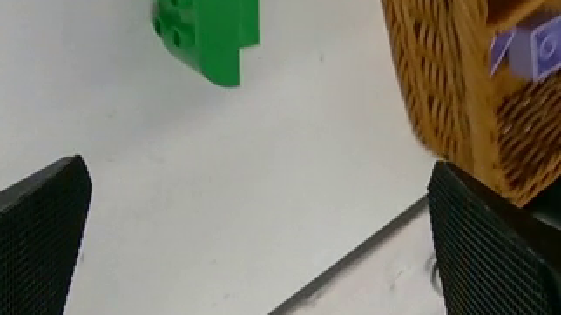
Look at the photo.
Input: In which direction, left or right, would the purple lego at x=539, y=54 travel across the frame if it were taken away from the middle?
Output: Right.
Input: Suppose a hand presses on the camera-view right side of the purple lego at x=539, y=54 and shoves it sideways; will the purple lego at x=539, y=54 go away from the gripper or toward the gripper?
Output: Toward the gripper.
